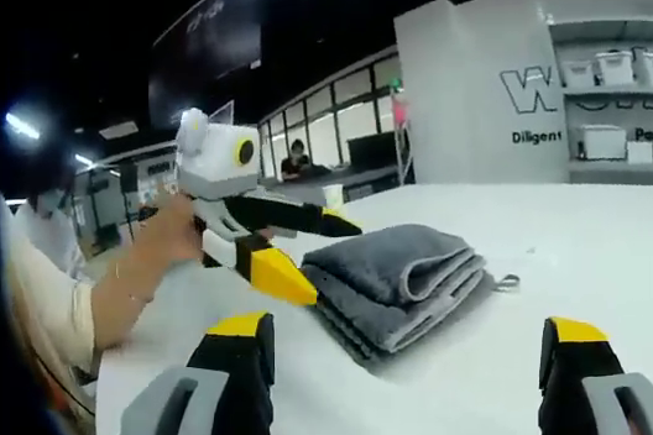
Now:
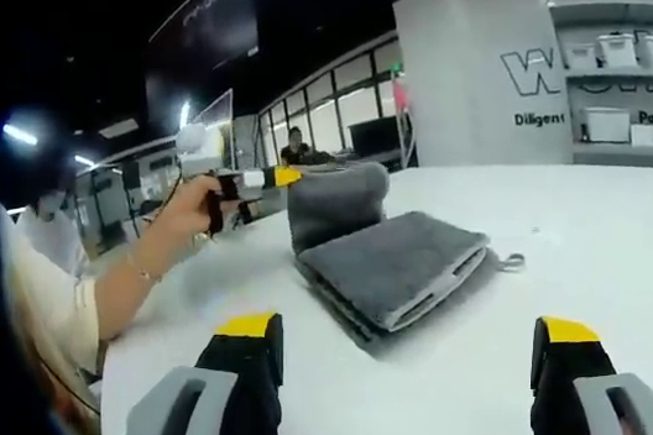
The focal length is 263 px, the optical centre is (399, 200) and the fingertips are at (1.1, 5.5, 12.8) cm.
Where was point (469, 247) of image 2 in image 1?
[466, 269]
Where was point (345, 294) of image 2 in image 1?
[345, 313]
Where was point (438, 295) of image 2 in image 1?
[436, 317]
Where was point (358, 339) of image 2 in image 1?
[356, 356]
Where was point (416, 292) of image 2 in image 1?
[415, 313]
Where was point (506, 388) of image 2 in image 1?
[504, 405]
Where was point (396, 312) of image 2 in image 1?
[396, 334]
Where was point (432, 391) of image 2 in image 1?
[431, 408]
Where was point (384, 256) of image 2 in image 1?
[383, 272]
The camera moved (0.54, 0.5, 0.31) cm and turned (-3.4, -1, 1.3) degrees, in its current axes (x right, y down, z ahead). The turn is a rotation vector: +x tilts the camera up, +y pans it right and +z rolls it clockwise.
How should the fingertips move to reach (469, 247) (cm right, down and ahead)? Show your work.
Same point in image 1: (466, 269)
Lens distortion: small
Without the rotation = (466, 269) rotated by (3.4, 1, -1.3) degrees = (471, 251)
Shift in y = 251 − 247 = 4 px, too small to triangulate
Estimated depth ≈ 25.8 cm
Right of the camera ≈ 7.1 cm
Down from the camera ≈ 4.8 cm
Offset = (right, down, depth) − fingertips = (7.1, 4.8, 25.8) − (1.1, 5.5, 12.8) = (6.0, -0.7, 13.0) cm
Is that point where the fingertips would close? no
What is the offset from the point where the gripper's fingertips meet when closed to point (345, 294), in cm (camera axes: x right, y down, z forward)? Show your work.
Same point in image 1: (345, 313)
Lens distortion: small
Without the rotation = (345, 313) rotated by (3.4, 1, -1.3) degrees = (353, 296)
Shift in x = 353 − 345 = 8 px, too small to triangulate
Estimated depth ≈ 22.0 cm
Right of the camera ≈ -4.8 cm
Down from the camera ≈ 8.4 cm
Offset = (right, down, depth) − fingertips = (-4.8, 8.4, 22.0) − (1.1, 5.5, 12.8) = (-5.9, 2.9, 9.2) cm
Is that point where the fingertips would close? no
